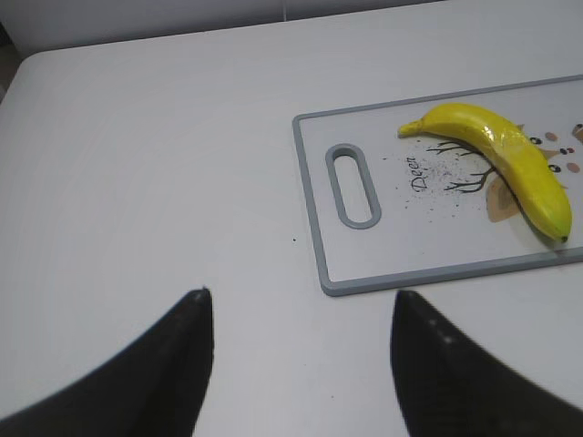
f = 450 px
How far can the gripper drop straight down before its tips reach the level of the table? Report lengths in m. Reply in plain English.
The tips are 0.226m up.
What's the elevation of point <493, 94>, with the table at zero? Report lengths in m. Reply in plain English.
It's 0.000m up.
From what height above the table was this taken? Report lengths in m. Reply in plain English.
The camera is at 0.340m.
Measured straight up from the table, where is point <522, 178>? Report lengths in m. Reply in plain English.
Its height is 0.030m.
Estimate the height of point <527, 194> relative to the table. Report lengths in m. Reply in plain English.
Its height is 0.028m.
